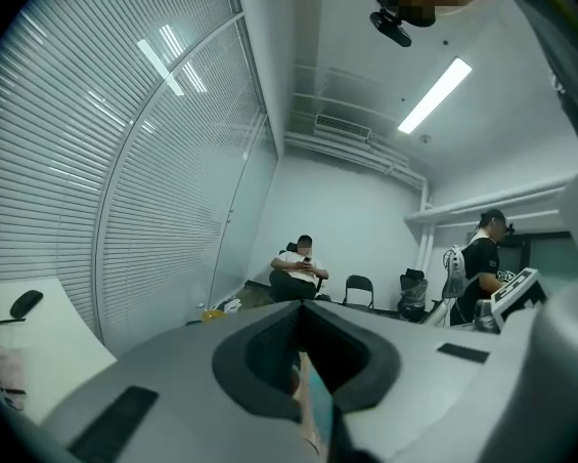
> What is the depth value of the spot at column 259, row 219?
2.46 m
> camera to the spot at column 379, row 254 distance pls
2.45 m
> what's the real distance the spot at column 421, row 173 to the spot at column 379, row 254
1.82 m
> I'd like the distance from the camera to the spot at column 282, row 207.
2.54 m
